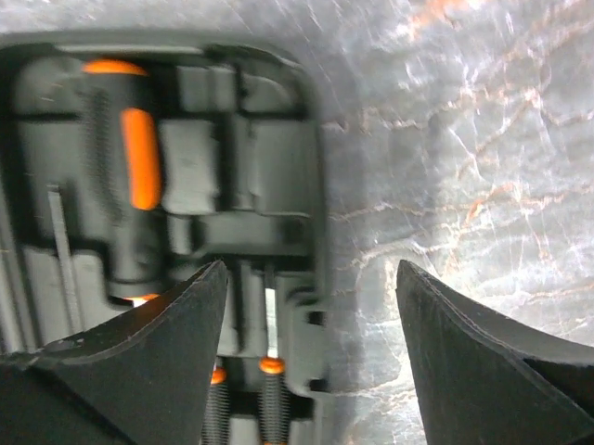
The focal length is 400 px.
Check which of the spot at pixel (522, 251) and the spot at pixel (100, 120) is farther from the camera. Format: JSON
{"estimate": "spot at pixel (522, 251)"}

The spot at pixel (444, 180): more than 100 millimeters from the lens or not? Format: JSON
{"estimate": true}

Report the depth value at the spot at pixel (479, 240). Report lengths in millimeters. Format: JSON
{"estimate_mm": 182}

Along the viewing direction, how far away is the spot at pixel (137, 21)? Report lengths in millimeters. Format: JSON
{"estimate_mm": 175}

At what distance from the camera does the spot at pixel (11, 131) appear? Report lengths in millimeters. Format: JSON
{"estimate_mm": 175}

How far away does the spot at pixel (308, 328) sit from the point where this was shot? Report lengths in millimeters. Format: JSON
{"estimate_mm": 168}

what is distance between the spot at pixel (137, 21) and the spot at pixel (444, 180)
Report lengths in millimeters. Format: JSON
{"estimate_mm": 151}

